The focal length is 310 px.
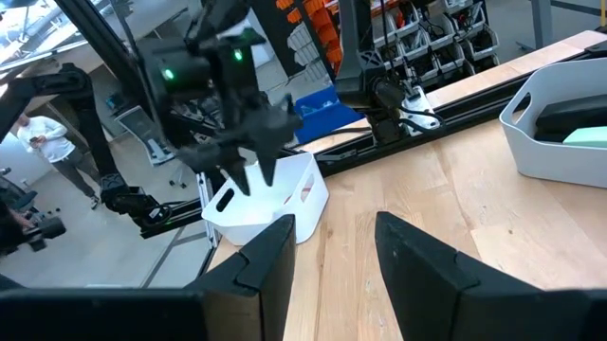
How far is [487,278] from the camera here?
6.1 centimetres

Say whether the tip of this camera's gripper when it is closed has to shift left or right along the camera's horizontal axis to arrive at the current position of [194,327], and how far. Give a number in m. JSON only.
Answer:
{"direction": "left", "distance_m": 0.023}

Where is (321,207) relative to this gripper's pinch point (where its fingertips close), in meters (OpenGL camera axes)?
(0.018, -0.039, -0.402)

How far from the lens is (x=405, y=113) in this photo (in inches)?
22.19

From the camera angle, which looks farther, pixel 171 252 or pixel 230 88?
pixel 171 252

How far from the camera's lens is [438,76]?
196.0cm

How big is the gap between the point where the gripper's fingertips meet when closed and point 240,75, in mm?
307

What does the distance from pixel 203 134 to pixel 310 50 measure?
2.255 m

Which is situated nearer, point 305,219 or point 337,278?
point 337,278

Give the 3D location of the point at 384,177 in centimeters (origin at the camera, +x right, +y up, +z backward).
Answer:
(13.2, -0.8, -50.9)

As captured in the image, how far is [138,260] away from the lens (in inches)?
100.30

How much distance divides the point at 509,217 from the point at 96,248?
3825mm

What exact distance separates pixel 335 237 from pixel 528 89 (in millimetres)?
320

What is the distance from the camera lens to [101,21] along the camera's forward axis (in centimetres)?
48.6

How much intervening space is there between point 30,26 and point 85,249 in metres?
3.312

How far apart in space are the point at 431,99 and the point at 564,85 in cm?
25.3

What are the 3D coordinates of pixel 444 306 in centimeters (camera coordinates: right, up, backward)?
(2.9, -2.7, -6.3)

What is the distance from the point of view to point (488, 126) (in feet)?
1.585

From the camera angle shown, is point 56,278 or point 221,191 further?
point 56,278

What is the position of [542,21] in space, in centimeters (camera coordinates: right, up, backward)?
(149.2, 95.5, -191.8)

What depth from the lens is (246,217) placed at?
581mm

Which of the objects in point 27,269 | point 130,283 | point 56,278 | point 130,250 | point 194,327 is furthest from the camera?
point 27,269

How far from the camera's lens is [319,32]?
8.068 feet

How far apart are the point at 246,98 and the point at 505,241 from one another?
334 millimetres

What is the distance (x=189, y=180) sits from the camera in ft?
11.764

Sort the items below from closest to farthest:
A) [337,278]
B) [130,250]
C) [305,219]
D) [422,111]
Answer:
[337,278], [305,219], [422,111], [130,250]

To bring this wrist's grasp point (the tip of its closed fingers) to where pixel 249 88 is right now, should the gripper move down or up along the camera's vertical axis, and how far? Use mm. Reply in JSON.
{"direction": "up", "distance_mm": 123}
